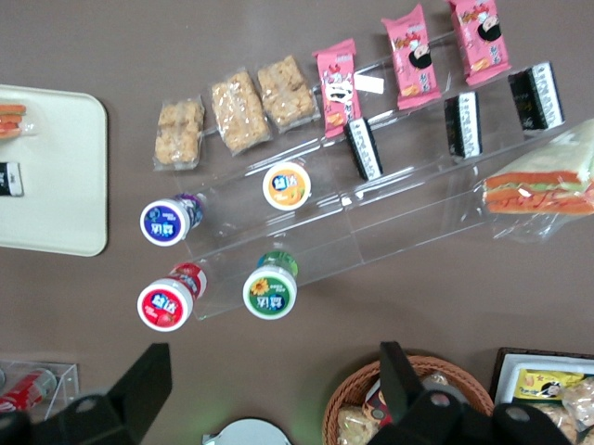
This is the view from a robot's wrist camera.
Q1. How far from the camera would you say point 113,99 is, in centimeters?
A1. 56.6 cm.

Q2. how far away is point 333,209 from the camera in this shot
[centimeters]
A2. 58.4 cm.

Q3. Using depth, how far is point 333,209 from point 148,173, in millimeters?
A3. 310 mm.

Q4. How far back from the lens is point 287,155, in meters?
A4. 0.567 m.

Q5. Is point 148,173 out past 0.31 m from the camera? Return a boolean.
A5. True

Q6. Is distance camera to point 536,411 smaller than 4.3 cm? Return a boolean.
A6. False

